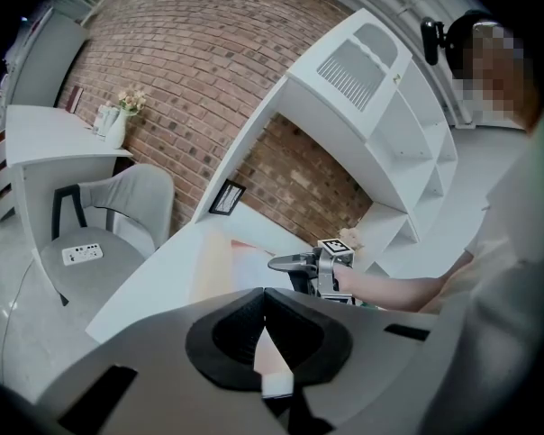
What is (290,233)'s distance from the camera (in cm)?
70.7

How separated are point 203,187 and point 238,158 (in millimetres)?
295

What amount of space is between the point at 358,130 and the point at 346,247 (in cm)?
33.8

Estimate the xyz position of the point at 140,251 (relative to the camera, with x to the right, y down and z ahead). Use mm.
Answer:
(-638, 163, 482)

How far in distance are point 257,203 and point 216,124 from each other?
445mm

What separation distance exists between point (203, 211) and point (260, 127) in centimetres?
37.9

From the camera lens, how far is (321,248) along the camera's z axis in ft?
0.985

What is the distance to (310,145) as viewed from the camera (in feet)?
2.107

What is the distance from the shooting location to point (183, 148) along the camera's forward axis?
566 mm

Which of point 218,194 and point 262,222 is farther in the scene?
point 262,222

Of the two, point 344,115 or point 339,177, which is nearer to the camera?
point 344,115

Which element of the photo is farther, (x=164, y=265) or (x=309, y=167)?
(x=309, y=167)

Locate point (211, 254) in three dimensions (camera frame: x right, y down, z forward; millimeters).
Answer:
(-121, 74, 250)

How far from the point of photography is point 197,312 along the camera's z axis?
59mm

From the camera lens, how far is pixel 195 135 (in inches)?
21.90

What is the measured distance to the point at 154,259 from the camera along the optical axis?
0.652 feet

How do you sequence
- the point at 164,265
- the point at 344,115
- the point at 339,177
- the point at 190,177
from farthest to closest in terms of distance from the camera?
the point at 339,177, the point at 190,177, the point at 344,115, the point at 164,265

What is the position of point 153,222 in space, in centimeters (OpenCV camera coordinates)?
(-52.9, 1.7, 48.7)

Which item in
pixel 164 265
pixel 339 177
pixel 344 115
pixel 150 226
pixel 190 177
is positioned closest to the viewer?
pixel 164 265

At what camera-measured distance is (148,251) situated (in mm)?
488

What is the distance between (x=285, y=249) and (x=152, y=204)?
27.03 inches

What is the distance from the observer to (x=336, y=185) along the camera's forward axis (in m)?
0.726

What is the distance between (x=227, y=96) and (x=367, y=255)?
101.8 centimetres
